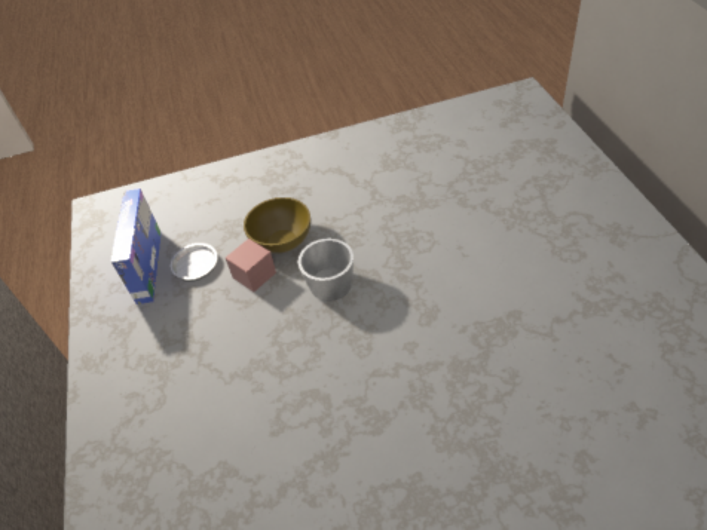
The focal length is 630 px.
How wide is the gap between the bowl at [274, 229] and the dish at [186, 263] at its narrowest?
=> 2 inches
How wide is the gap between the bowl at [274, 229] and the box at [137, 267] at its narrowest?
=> 5 inches
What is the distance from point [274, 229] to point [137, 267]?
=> 8 inches
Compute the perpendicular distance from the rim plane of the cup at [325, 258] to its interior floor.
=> 2 inches
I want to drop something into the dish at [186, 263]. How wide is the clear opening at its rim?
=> 2 inches
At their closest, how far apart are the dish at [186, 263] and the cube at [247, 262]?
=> 1 inch
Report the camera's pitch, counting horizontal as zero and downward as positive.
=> 48 deg
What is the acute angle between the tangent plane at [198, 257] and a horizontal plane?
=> 2 deg
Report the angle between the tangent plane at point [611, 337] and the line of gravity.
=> 90 deg
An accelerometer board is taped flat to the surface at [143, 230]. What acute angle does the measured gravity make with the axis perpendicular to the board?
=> 90 deg
